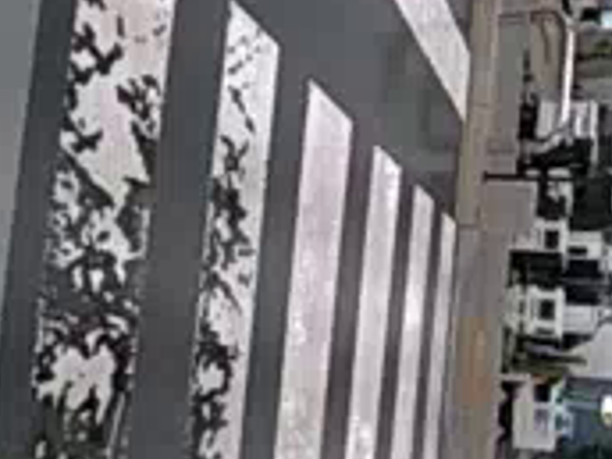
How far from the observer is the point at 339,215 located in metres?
3.547

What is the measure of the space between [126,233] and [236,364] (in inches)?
32.17

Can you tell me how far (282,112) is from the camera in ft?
9.466

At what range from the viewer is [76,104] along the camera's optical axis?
1.744 metres

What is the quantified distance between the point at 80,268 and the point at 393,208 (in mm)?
2849

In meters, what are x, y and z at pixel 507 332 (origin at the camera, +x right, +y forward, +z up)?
(2.169, 8.724, -1.147)

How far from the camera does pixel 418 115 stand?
486.1cm

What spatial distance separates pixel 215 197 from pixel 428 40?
9.880 feet

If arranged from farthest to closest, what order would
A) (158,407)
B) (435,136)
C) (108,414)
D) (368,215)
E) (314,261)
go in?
(435,136) > (368,215) > (314,261) > (158,407) > (108,414)

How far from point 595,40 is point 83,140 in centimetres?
1351.1

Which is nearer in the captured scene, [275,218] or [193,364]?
[193,364]

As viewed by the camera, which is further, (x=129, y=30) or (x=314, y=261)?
(x=314, y=261)

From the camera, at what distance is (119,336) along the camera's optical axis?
1930 mm

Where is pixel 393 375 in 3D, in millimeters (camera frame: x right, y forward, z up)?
(499, 4600, -866)

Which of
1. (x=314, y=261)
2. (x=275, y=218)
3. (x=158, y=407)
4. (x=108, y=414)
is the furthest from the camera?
(x=314, y=261)

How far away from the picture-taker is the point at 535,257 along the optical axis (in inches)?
344.98

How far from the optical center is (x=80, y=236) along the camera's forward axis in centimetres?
176.4

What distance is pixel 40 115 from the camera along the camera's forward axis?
5.353 ft

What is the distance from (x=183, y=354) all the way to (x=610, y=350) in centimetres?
1232.8

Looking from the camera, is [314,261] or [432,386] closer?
[314,261]

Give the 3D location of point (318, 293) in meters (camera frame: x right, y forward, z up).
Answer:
(0.042, 3.319, -0.277)

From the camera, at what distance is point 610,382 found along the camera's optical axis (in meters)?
13.146

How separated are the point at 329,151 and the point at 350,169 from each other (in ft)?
1.035
